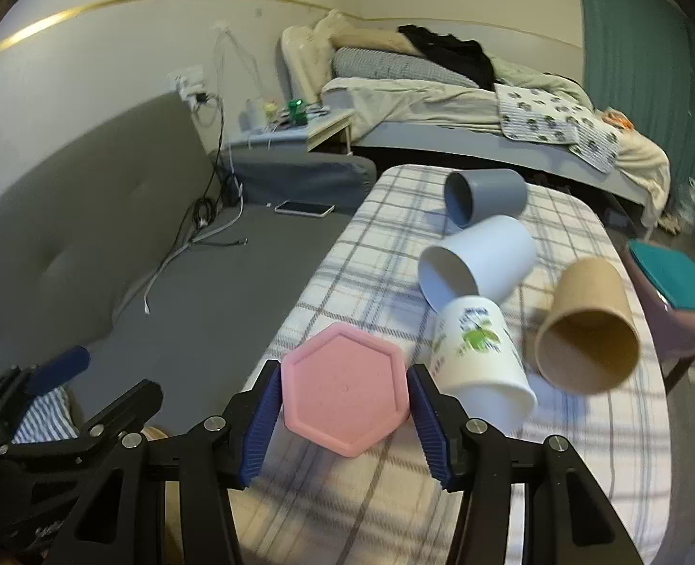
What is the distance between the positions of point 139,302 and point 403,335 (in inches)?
26.44

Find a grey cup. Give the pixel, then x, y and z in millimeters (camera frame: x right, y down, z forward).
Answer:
(486, 196), at (162, -101, 305)

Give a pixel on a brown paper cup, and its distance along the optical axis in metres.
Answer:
(587, 327), 0.206 metres

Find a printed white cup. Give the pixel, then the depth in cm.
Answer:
(481, 353), 14.4 cm

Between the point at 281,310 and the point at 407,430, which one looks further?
the point at 281,310

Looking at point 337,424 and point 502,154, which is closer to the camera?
point 337,424

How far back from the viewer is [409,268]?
0.976 ft

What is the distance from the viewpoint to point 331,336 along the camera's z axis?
0.114 meters

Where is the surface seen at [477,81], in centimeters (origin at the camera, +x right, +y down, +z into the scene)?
(65.8, -102.4, 112.2)

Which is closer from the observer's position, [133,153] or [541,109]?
[133,153]

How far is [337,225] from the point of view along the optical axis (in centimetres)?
74.0

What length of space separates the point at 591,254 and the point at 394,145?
122.9cm

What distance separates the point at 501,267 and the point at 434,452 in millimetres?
177

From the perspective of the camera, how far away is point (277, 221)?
2.573 ft

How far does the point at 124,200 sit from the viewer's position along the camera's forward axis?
56.9 centimetres

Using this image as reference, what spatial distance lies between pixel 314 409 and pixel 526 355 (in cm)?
19.7

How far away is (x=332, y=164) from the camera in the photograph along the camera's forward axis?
0.741 m

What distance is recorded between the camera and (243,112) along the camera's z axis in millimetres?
1071

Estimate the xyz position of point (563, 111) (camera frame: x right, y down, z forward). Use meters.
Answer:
(1.017, -0.819, 0.923)

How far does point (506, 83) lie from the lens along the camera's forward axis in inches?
48.03

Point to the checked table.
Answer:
(584, 452)

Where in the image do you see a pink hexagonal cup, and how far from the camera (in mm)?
[346,394], 99 mm
